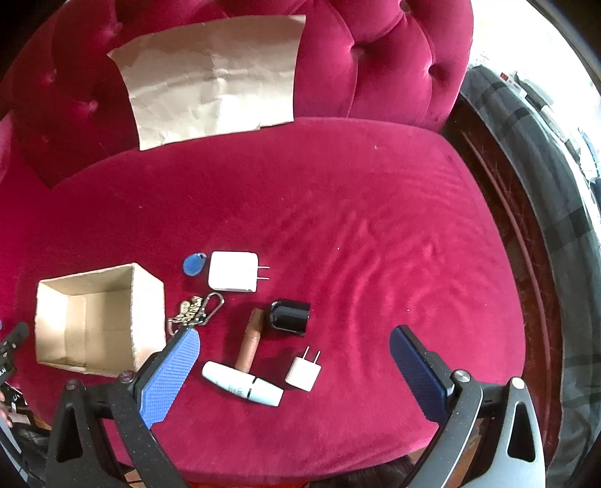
farther from lens, the point at (469, 186) or the point at (151, 238):
The point at (469, 186)
closer to viewer the point at (333, 305) vs the point at (178, 139):
The point at (333, 305)
depth reading for the point at (429, 205):
0.32 m
